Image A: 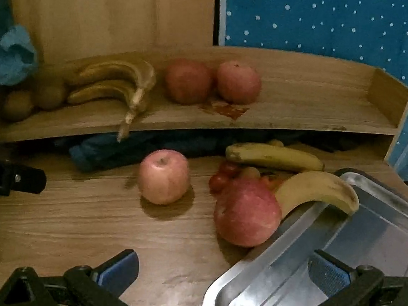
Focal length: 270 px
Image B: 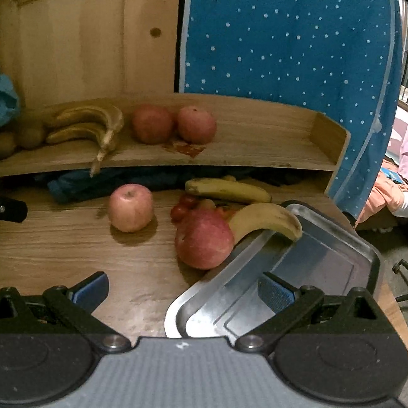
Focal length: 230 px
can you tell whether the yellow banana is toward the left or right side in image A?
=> Left
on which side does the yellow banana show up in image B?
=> Left
